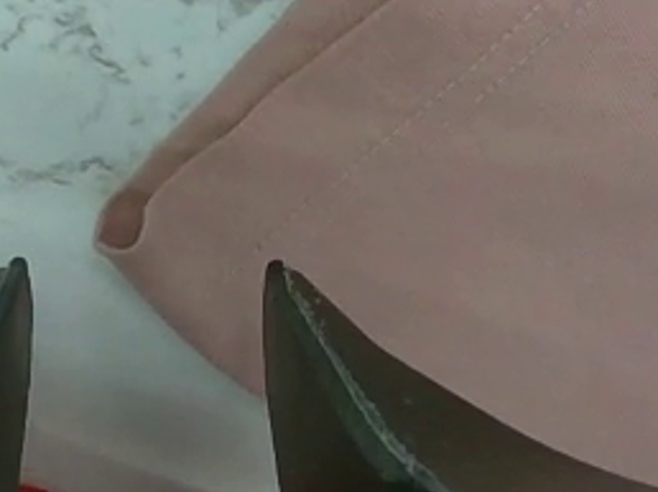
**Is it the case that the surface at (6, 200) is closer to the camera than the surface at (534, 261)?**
Yes.

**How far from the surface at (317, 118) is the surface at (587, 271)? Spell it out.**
Sixty-one millimetres.

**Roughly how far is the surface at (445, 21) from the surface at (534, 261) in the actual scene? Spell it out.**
Fifty millimetres.

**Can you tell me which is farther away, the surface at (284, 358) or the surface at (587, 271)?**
The surface at (587, 271).

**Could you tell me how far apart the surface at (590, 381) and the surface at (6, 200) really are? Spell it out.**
One hundred seventeen millimetres.

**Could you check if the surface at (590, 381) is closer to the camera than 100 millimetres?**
No.

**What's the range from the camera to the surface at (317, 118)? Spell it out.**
One hundred sixty-two millimetres.

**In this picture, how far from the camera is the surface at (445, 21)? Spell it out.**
One hundred fifty-eight millimetres.

